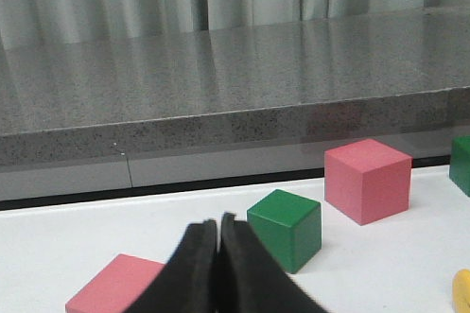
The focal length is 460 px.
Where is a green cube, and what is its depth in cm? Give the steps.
Position in the image: (285, 219)
Endpoints: (266, 196), (316, 252)
Size in pixels = sqrt((316 - 266)^2 + (252 - 196)^2) = 75 px
Real size: about 6.6 cm
Depth = focal length * real size / size in pixels = 460 * 6.6 / 75 = 40.5 cm
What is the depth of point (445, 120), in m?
0.52
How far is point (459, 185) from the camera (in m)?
0.50
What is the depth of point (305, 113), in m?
0.52
